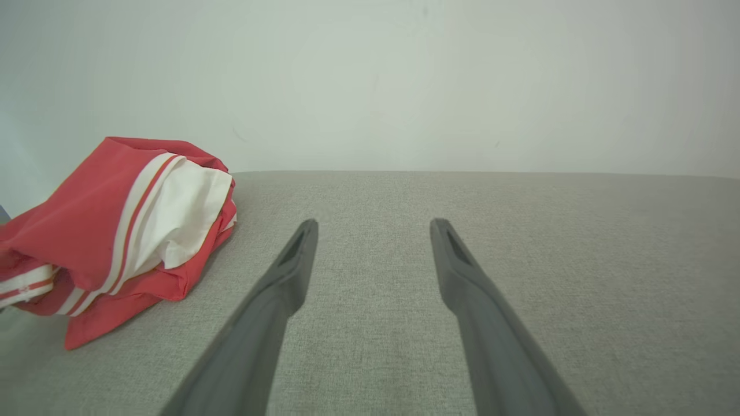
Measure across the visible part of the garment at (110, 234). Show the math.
Physical size ≈ 13.4 cm
Endpoints: (64, 180), (166, 299)
Size in pixels = √((166 - 64)² + (299 - 180)²) = 157 px
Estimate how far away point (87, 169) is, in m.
0.24
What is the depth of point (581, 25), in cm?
49.9
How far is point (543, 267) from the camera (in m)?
0.26
